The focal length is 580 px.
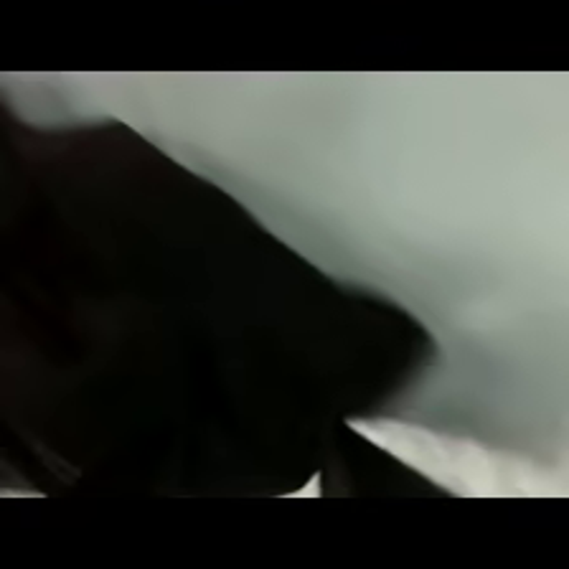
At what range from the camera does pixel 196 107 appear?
0.486 feet

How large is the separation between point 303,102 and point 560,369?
8.0 cm

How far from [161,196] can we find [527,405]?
10.4 cm

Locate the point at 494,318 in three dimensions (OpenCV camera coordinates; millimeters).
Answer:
(55, 1, 129)

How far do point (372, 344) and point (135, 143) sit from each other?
8.3 centimetres

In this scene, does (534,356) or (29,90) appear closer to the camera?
(534,356)

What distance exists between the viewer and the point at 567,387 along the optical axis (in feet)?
0.418

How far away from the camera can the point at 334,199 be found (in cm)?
13.5

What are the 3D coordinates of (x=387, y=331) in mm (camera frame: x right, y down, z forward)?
(33, 4, 138)

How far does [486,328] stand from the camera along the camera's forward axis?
13.1cm

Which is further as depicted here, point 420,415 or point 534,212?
point 420,415

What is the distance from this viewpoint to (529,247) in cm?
11.6

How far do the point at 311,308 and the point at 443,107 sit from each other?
0.180 ft

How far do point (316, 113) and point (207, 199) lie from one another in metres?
0.038

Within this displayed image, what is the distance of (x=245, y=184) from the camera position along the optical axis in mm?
150

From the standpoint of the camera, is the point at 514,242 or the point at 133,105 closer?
the point at 514,242

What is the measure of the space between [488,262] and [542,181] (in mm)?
20

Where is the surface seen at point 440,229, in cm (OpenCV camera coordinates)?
(4.1, -1.8, 12.4)

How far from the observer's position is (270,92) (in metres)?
0.132

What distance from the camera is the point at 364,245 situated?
0.137 meters

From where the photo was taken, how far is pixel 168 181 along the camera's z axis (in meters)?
0.155
